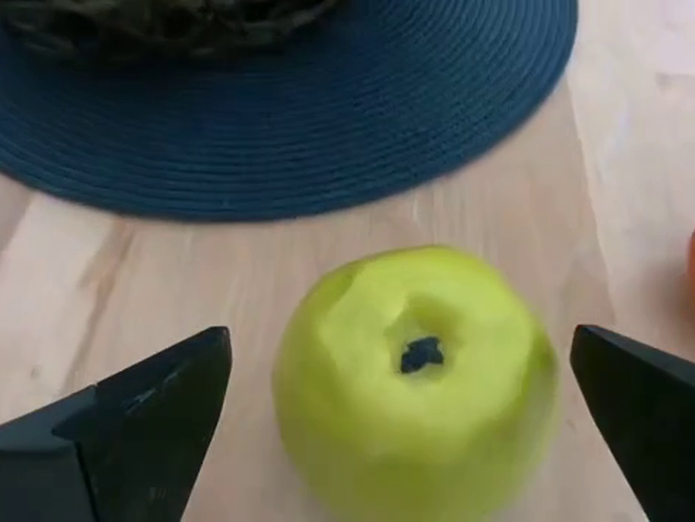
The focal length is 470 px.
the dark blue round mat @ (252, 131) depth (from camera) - 21.2 cm
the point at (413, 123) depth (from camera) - 21.7 cm
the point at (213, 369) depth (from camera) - 9.6 cm
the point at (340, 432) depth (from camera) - 9.8 cm
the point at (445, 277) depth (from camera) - 11.1 cm
